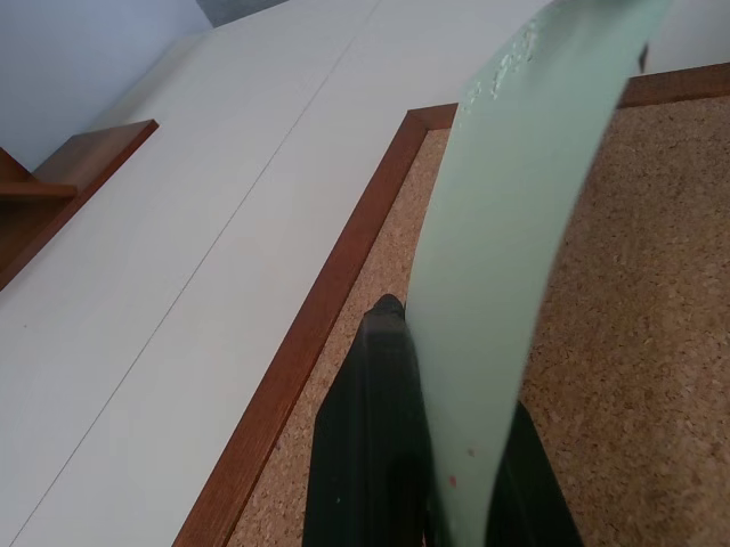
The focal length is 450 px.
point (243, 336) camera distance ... 0.203 m
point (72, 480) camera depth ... 0.192 m
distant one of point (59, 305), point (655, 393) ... Point (59, 305)
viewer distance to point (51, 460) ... 0.205 m
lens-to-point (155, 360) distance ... 0.219 m
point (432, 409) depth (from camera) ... 0.067 m
